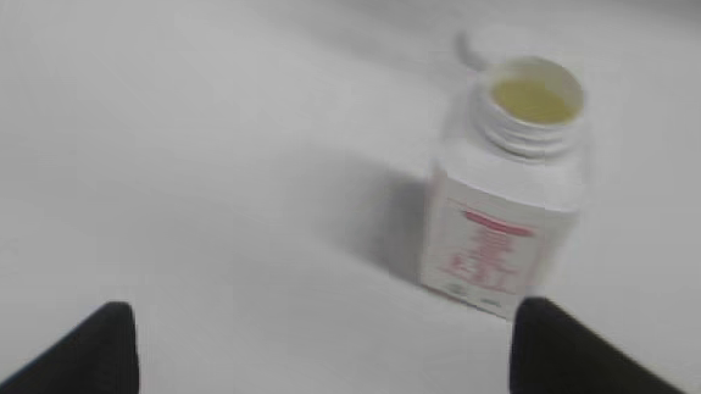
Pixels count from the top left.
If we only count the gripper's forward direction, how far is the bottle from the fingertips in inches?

4.3 inches in the pointing direction.

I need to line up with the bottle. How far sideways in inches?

2.8 inches to the right to line up with the bottle.

